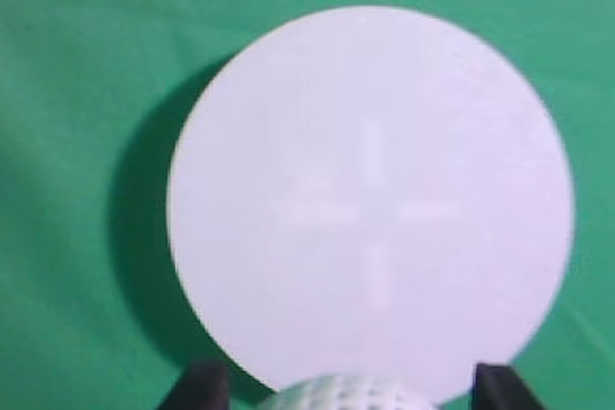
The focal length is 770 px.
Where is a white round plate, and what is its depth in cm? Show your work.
Pixel: (370, 191)
Edges: (170, 185), (572, 216)
Size in pixels = sqrt((572 - 170)^2 + (216 - 185)^2) = 403 px
Physical size: about 11.9 cm
Distance from the camera = focal length * physical size / size in pixels = 770 * 11.9 / 403 = 22.7 cm
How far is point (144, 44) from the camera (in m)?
0.238
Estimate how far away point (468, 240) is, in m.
0.227
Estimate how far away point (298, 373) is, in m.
0.225
